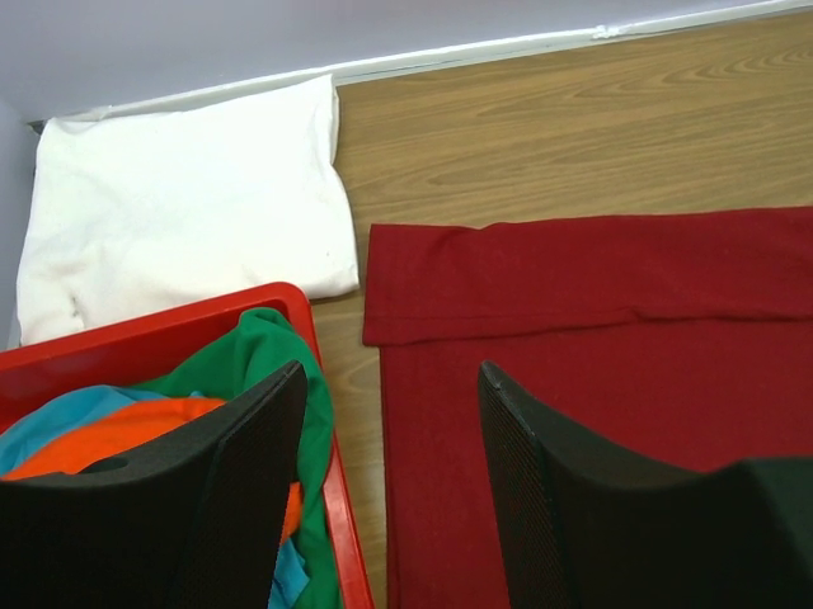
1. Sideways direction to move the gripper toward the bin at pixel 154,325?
left
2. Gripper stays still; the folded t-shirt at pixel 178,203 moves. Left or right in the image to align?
right
